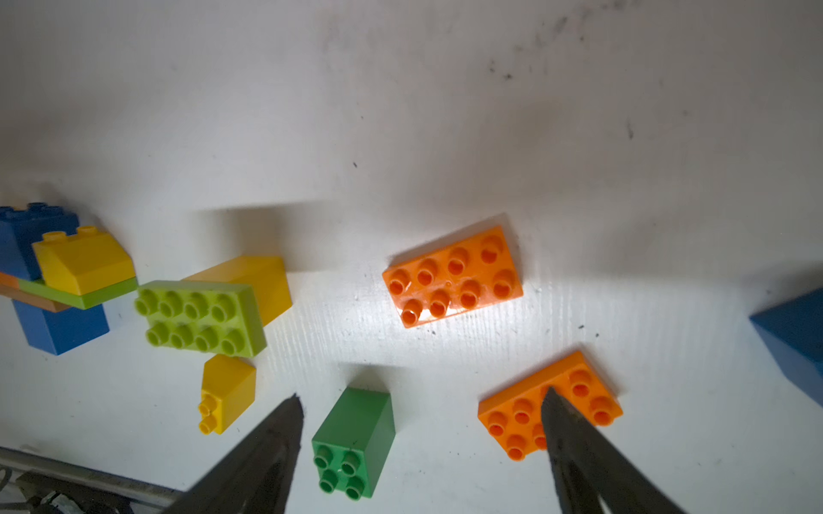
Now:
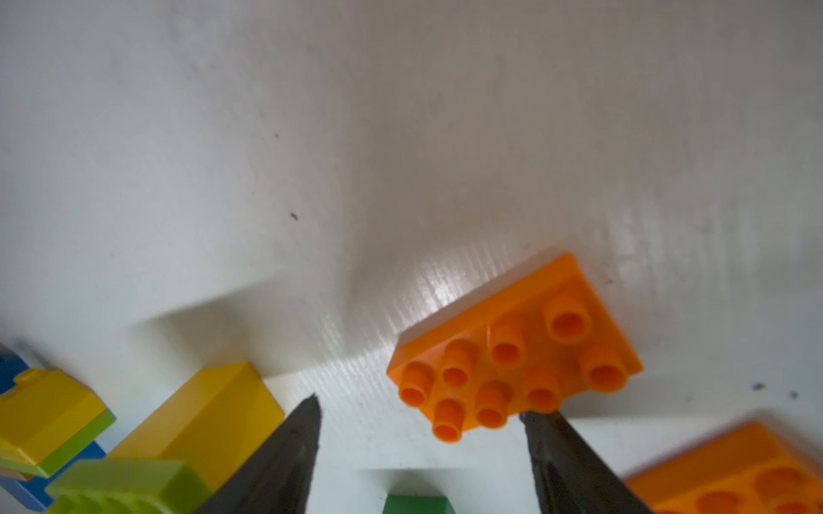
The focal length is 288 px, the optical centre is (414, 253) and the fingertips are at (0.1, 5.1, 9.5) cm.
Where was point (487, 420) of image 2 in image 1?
[435, 311]
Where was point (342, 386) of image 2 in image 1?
[344, 288]
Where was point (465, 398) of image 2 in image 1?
[425, 299]
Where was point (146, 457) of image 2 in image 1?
[218, 281]
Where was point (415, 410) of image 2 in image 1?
[389, 312]
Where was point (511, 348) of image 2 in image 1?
[458, 265]
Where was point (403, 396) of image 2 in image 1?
[390, 288]
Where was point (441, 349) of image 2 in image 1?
[418, 263]
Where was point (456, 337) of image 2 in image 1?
[429, 257]
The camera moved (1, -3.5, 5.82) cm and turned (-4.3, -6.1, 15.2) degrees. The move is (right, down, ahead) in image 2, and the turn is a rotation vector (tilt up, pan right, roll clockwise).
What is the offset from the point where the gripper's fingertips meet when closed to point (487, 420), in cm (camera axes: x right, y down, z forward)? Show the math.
Match in image 1: (435, 311)
Lens distortion: small
With the camera's turn undone = (435, 311) rotated by (4.3, 6.1, -15.2) degrees = (477, 278)
Disparity in y = 278 - 420 = -142 px
Pixels from centre = 278 - 253 = 25 px
Depth = (focal length * move down - pixels from centre * move ahead) / disparity = (288 * (-3.5) - 25 * 5.82) / (-142) = (-1008 - 145.5) / (-142) = -1153.5 / (-142) = 8.1 cm
Right of the camera: about 2.1 cm
Down from the camera: about 4.4 cm
From the fingertips = (right, down, depth) - fingertips = (2.1, 4.4, 8.1) - (0.1, 5.1, 9.5) = (2.0, -0.7, -1.4) cm
Is that point where the fingertips would close? maybe
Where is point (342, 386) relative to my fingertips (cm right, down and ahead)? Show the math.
Match in image 1: (344, 288)
Lens distortion: small
With the camera's turn undone = (344, 288) rotated by (4.3, 6.1, -15.2) degrees = (384, 279)
Disparity in y = 279 - 386 = -107 px
Pixels from centre = 279 - 253 = 26 px
Depth = (focal length * move down - pixels from centre * move ahead) / disparity = (288 * (-3.5) - 26 * 5.82) / (-107) = (-1008 - 151.32) / (-107) = -1159.32 / (-107) = 10.8 cm
Right of the camera: about -2.7 cm
Down from the camera: about 4.6 cm
From the fingertips = (right, down, depth) - fingertips = (-2.7, 4.6, 10.8) - (0.1, 5.1, 9.5) = (-2.8, -0.5, 1.3) cm
Is that point where the fingertips would close? maybe
